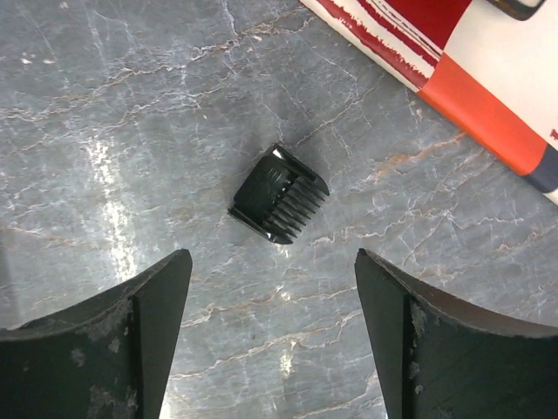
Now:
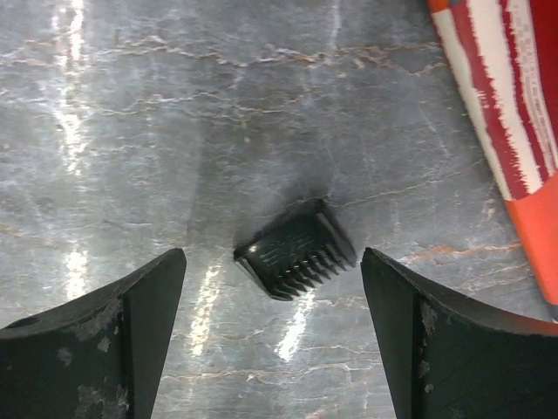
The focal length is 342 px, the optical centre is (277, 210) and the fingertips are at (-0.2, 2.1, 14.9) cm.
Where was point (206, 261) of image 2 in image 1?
[211, 227]
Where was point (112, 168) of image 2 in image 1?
[122, 168]
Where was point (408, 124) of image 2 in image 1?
[312, 66]
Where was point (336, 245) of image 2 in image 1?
[305, 178]
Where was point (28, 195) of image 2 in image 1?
[73, 209]
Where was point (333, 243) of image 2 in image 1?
[301, 176]
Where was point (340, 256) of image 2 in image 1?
[314, 187]
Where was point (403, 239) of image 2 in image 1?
[359, 159]
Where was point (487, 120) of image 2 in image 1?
[358, 36]
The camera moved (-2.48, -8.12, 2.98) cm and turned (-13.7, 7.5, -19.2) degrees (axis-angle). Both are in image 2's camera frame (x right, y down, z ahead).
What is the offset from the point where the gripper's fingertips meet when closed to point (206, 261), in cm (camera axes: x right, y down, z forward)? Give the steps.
Match in image 1: (211, 227)
Lens distortion: small
Corrected for the turn = (211, 227) rotated by (13.7, -7.5, 19.2) degrees = (173, 113)
Disparity in y = 113 - 261 = -148 px
Pixels from centre = 113 - 210 = -97 px
Depth = (focal length * move down - pixels from centre * move ahead) / disparity = (342 * (-8.12) - (-97) * 2.98) / (-148) = (-2777.04 - (-289.06)) / (-148) = -2487.98 / (-148) = 16.8 cm
Right of the camera = (x - centre x) * depth / focal length = (206 - 277) * 16.8 / 342 = -3.5 cm
Down from the camera = (y - centre y) * depth / focal length = (261 - 210) * 16.8 / 342 = 2.5 cm
Offset = (right, down, depth) - fingertips = (-3.5, 2.5, 16.8) - (-0.2, 2.1, 14.9) = (-3.3, 0.4, 1.9) cm
If I closed now, would that point be between the fingertips? maybe
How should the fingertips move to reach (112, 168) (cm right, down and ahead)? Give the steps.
Match in image 1: (122, 168)
Lens distortion: small
Corrected for the turn = (122, 168) rotated by (13.7, -7.5, 19.2) degrees = (91, 9)
Disparity in y = 9 - 168 = -159 px
Pixels from centre = 9 - 210 = -201 px
Depth = (focal length * move down - pixels from centre * move ahead) / disparity = (342 * (-8.12) - (-201) * 2.98) / (-159) = (-2777.04 - (-598.98)) / (-159) = -2178.06 / (-159) = 13.7 cm
Right of the camera = (x - centre x) * depth / focal length = (112 - 277) * 13.7 / 342 = -6.6 cm
Down from the camera = (y - centre y) * depth / focal length = (168 - 210) * 13.7 / 342 = -1.7 cm
Offset = (right, down, depth) - fingertips = (-6.6, -1.7, 13.7) - (-0.2, 2.1, 14.9) = (-6.4, -3.8, -1.2) cm
If I closed now, would that point be between the fingertips? no
